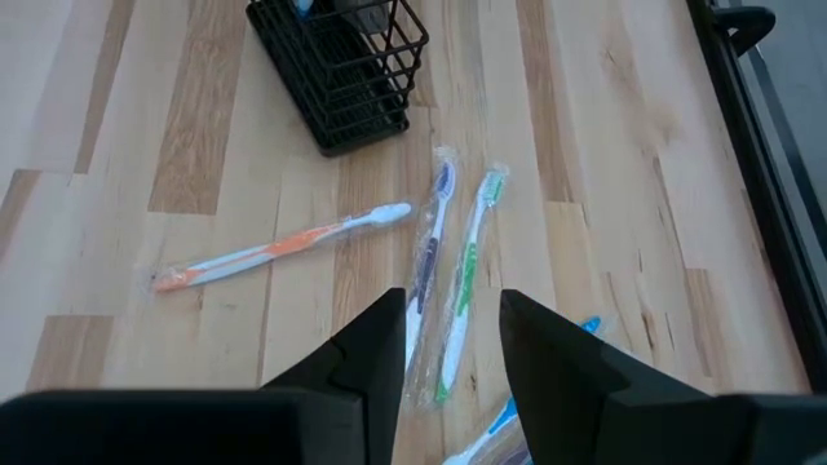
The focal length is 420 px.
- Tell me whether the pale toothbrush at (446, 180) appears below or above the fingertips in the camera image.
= above
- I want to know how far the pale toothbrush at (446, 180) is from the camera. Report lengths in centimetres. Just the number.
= 34.3
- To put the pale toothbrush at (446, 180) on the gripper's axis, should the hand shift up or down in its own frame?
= down
